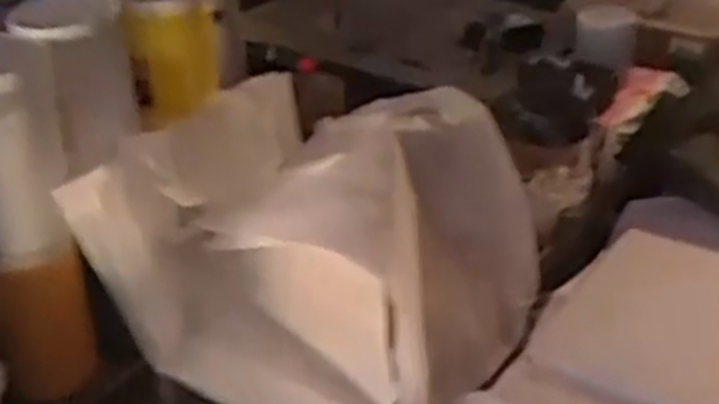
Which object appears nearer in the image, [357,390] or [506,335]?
[357,390]

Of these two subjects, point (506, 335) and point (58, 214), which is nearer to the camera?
point (58, 214)

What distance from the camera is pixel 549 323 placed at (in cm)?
105.5

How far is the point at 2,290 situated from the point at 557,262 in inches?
23.95

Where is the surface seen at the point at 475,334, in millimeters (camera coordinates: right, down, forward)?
(117, 133, 1009)

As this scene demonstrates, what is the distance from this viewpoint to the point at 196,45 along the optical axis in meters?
0.94

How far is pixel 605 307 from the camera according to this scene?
108.2 centimetres

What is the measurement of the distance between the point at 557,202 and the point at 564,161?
6.7cm

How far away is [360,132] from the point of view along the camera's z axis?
1044 mm

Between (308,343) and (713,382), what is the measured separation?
1.368ft

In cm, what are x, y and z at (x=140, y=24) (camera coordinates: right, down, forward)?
(-19.7, -16.0, 92.3)

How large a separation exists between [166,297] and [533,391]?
361mm

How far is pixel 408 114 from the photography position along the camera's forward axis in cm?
104.0

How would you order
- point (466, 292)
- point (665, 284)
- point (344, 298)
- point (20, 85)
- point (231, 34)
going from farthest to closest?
1. point (231, 34)
2. point (665, 284)
3. point (466, 292)
4. point (344, 298)
5. point (20, 85)

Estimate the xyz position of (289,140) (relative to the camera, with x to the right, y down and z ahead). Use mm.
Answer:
(-73, -65, 1066)

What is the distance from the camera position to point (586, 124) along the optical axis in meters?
1.27

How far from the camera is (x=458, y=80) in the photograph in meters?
1.60

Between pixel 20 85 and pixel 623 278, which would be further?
pixel 623 278

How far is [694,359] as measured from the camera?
3.429 ft

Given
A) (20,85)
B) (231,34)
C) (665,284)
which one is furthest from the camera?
(231,34)

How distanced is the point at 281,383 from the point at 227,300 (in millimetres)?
97

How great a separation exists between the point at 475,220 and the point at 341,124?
0.596ft

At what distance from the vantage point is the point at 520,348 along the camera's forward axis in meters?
1.07
